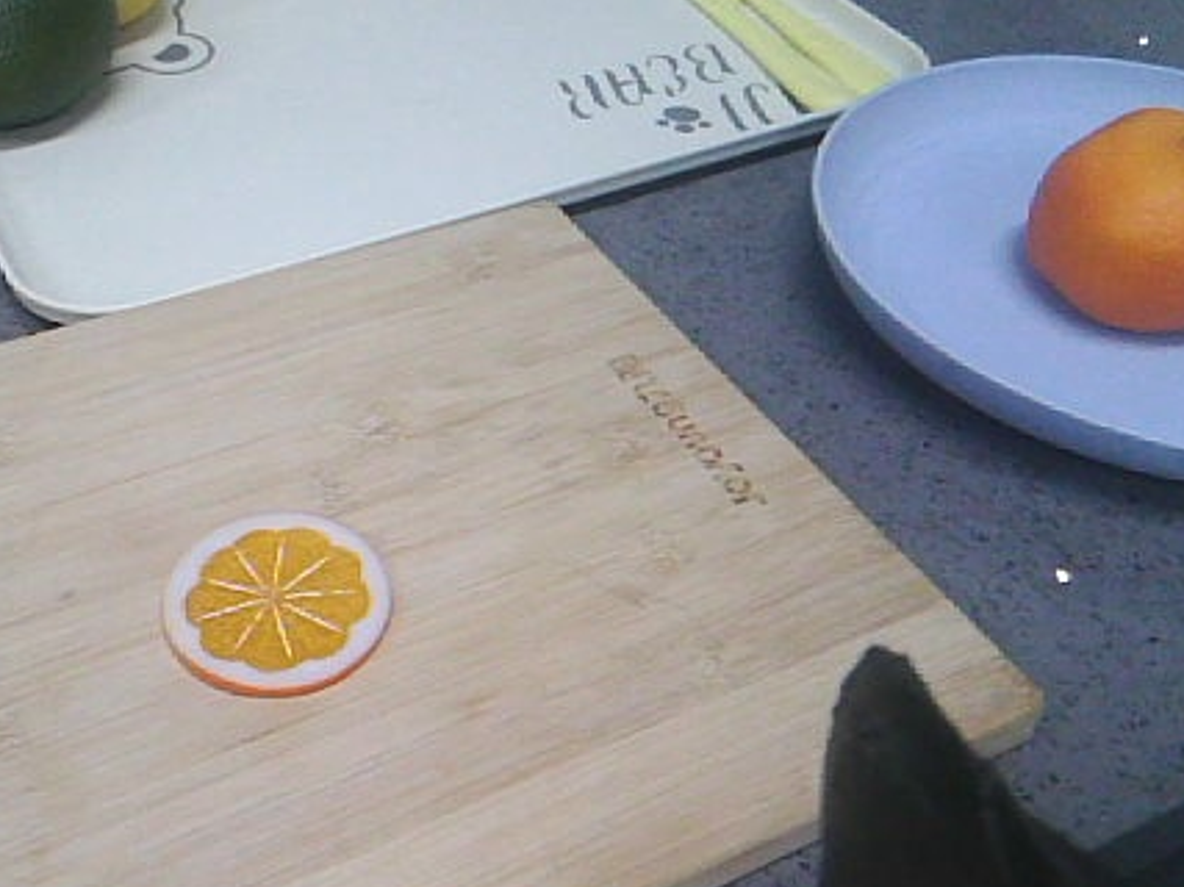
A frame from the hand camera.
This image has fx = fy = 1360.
- Is the orange slice at x=275, y=608 more than 10 cm in width? Write 1 for yes and 0 for no.
- 0
